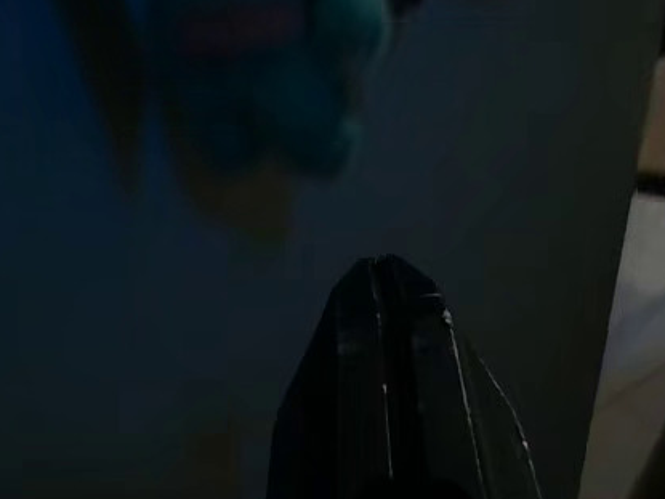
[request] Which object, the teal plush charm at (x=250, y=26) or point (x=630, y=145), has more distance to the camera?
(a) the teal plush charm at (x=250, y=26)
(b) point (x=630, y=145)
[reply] b
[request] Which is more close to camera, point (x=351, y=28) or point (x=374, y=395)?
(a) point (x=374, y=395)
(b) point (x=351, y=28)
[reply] a
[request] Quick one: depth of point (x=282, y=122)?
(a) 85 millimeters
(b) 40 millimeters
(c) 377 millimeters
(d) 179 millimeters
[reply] d
